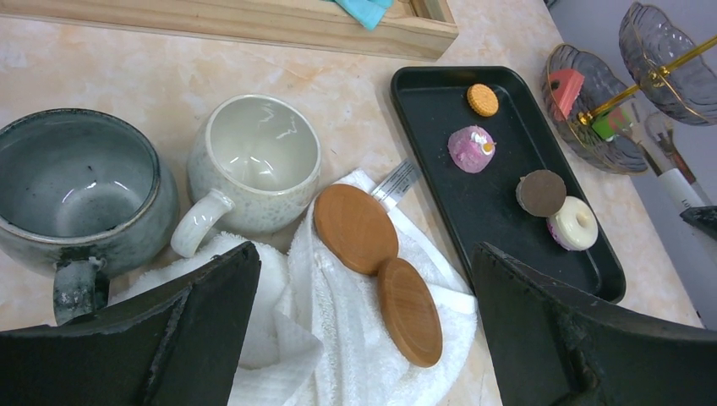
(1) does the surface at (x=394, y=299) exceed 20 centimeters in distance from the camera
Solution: yes
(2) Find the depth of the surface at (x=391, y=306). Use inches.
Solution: ~10.6 inches
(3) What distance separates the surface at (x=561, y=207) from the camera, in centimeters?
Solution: ~44.6 centimeters
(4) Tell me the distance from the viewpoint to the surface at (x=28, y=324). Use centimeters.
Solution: ~22.8 centimeters
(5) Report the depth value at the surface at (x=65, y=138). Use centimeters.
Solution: ~22.0 centimeters
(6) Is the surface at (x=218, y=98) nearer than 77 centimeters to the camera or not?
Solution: yes
